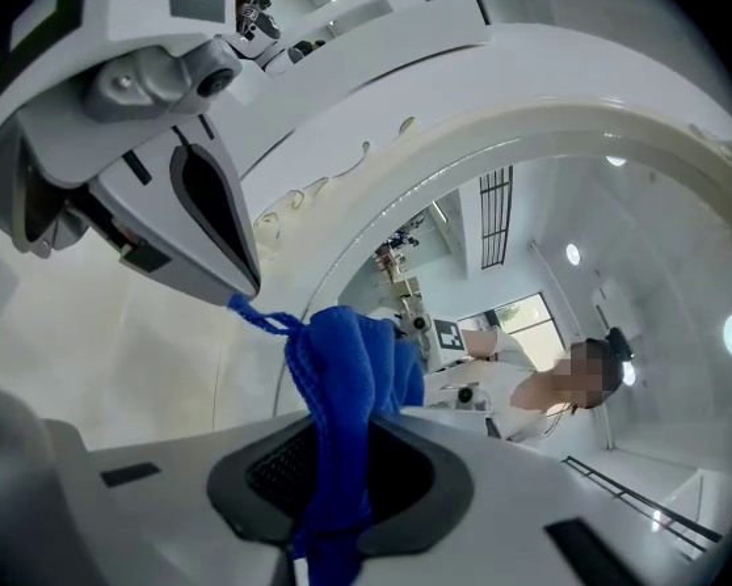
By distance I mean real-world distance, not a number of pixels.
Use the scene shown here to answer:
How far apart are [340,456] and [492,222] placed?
5.854m

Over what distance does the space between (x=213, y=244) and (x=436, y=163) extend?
0.660ft

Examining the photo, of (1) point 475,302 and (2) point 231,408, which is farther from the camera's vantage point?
(1) point 475,302

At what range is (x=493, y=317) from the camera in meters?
5.683

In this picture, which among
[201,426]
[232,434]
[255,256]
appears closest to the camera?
[232,434]

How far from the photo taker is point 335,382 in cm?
8.4

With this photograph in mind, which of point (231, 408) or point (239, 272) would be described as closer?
point (239, 272)

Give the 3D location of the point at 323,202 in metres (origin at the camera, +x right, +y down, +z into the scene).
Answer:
(-0.045, -0.099, 0.205)

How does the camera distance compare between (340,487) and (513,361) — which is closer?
(340,487)

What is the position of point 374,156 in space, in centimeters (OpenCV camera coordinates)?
(1.2, -15.1, 19.8)

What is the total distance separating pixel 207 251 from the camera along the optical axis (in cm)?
7.0

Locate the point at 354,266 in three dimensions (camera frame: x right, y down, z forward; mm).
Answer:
(-12, -28, 212)

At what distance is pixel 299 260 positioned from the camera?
0.187 m

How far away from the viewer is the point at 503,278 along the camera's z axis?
224.25 inches

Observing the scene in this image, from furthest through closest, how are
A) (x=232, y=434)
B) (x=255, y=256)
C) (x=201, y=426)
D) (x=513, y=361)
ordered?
(x=513, y=361)
(x=201, y=426)
(x=255, y=256)
(x=232, y=434)

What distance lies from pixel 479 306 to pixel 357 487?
677.4 centimetres

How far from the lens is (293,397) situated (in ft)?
0.537

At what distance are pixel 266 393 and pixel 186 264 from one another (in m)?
0.145

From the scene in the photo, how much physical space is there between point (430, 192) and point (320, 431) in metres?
0.223

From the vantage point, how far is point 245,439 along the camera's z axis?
5.5cm

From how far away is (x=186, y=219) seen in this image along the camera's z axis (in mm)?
57

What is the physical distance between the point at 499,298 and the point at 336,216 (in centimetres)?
683.2

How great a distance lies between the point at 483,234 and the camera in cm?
488.5
